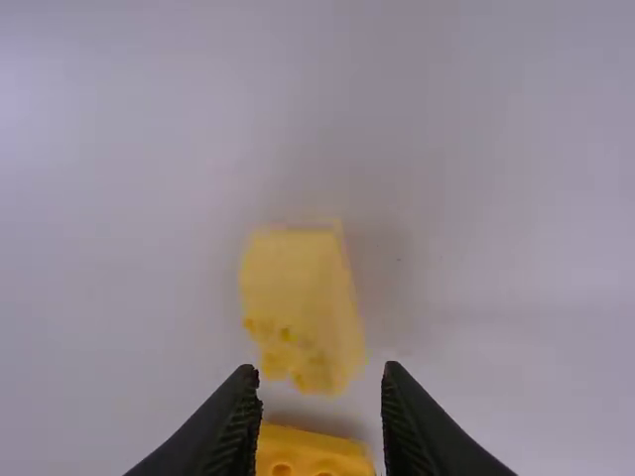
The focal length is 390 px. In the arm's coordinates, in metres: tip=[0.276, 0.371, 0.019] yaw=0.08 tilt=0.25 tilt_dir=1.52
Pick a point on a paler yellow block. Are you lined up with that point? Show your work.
Paler yellow block: at (303, 321)
Spot straight below the gripper: (318, 337)
Error right in the image ≈ -0.005 m
Error up in the image ≈ 0.004 m
Image right, in the arm's axes = (cos(yaw), sin(yaw)) = (cos(0.08), sin(0.08)) = (0.997, 0.080)
Image up, in the arm's axes = (-sin(yaw), cos(yaw)) = (-0.080, 0.997)
Move = error right × image right + error up × image up = -0.005 × (0.997, 0.080) + 0.004 × (-0.080, 0.997) = (-0.005, 0.004) m
Goal = tip + move = (0.276, 0.371) + (-0.005, 0.004) = (0.271, 0.375) m
Distance to move = √((-0.005)² + 0.004²) = 0.006 m
Lined up (within 0.02 m)? 0.006 < 0.02, so yes
